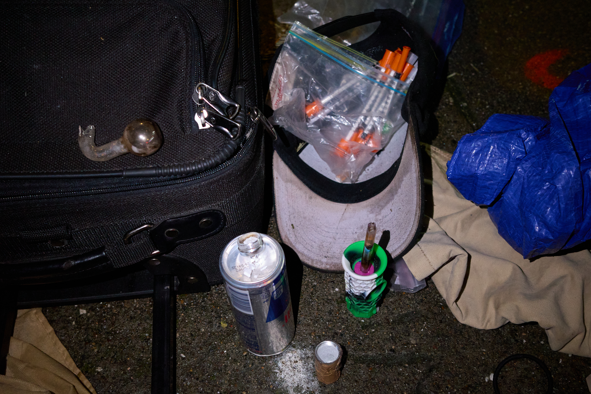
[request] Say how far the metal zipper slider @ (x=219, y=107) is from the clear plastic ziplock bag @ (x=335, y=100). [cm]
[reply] Approx. 25.6cm
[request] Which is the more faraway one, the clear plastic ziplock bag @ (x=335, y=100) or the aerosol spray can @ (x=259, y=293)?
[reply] The clear plastic ziplock bag
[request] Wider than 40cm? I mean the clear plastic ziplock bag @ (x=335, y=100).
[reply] No
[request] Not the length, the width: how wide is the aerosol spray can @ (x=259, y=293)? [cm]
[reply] Approx. 5.6cm
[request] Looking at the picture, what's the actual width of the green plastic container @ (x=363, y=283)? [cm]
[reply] Approx. 4.4cm
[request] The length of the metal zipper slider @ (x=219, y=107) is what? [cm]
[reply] Approx. 6.0cm
